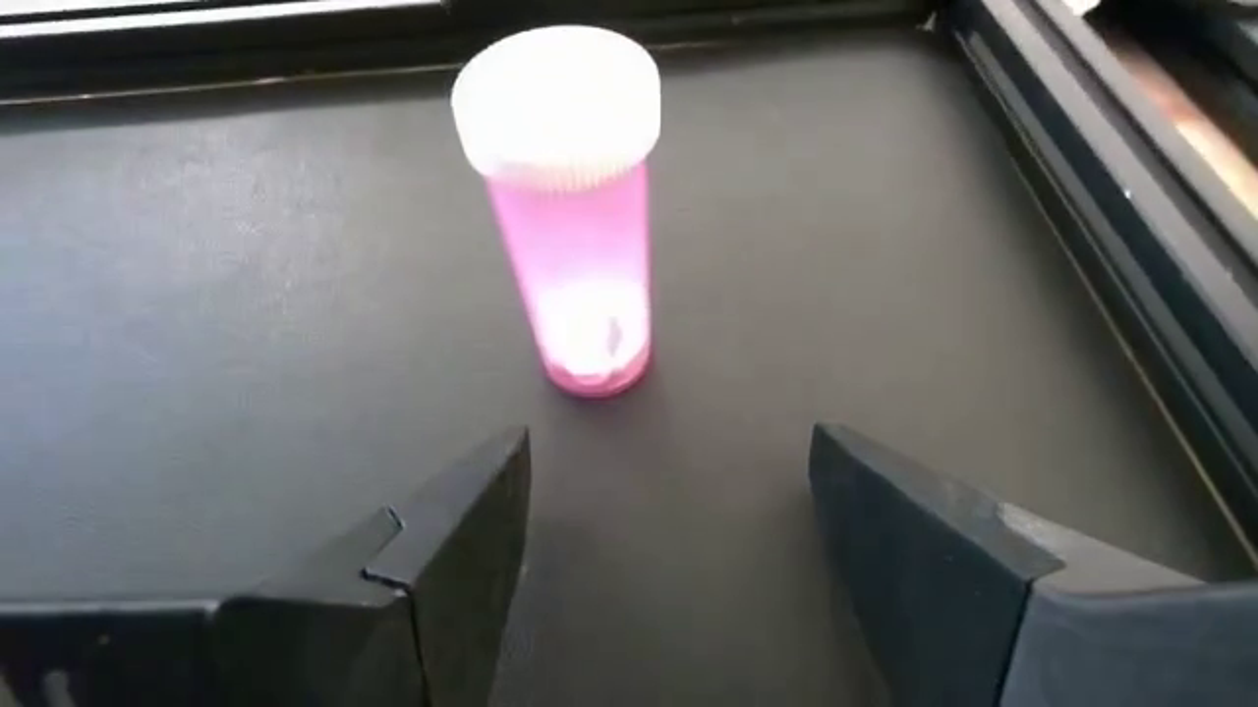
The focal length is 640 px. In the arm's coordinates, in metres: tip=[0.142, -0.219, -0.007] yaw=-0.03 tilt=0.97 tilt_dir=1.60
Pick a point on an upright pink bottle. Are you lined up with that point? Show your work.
Upright pink bottle: pixel (567, 205)
Spot straight below the gripper: (687, 475)
Gap right in the image ≈ -0.015 m
Gap up in the image ≈ 0.016 m
Image right, in the arm's axes = (cos(yaw), sin(yaw)) = (cos(-0.03), sin(-0.03)) = (1.000, -0.030)
Image up, in the arm's axes = (-sin(yaw), cos(yaw)) = (0.030, 1.000)
Move = gap right × image right + gap up × image up = -0.015 × (1.000, -0.030) + 0.016 × (0.030, 1.000) = (-0.015, 0.016) m
New position = tip + move = (0.142, -0.219) + (-0.015, 0.016) = (0.127, -0.203) m
Distance to move = √((-0.015)² + 0.016²) = 0.022 m
Lined up (within 0.02 m)? 0.022 ≥ 0.02, so no
